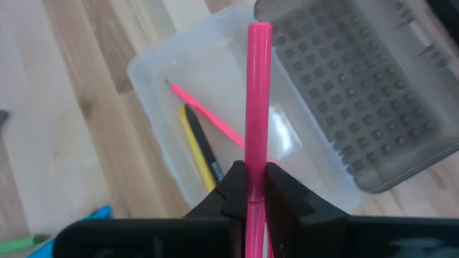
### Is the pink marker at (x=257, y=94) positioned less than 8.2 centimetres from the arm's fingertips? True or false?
True.

